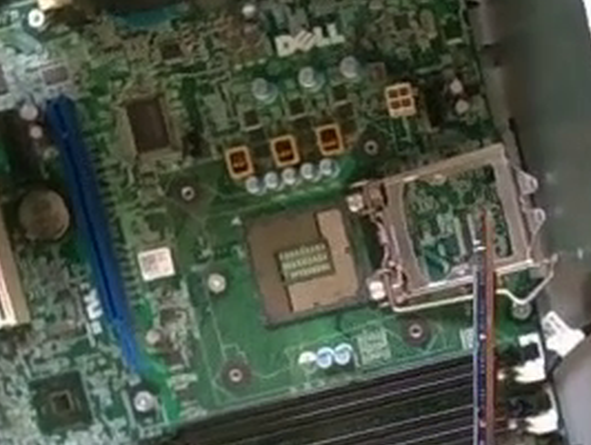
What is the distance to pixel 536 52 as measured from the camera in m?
0.28

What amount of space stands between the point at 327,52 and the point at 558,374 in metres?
0.16

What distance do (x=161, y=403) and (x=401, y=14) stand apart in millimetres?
182

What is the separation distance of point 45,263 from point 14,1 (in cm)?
10.3

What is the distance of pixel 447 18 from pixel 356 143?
0.06 m

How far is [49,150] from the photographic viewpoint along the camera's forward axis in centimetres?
36.9

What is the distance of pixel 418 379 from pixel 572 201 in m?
0.11

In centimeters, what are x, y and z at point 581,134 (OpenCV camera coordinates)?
(8.0, -2.5, 24.3)

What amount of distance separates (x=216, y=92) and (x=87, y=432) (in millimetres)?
147

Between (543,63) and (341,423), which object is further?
(341,423)

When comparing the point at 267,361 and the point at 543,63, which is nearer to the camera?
the point at 543,63

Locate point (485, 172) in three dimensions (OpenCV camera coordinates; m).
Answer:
(0.076, -0.020, 0.348)

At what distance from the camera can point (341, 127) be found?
35.6cm

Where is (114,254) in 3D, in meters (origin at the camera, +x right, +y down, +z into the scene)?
(-0.071, 0.014, 0.366)

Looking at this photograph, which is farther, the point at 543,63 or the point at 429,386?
the point at 429,386

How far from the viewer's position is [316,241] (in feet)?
1.16

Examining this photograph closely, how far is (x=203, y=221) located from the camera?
1.189 ft

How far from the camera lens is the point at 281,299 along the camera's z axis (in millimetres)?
355

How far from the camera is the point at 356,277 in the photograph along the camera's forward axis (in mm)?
352

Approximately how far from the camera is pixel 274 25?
362mm

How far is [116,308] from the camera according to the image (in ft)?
1.17
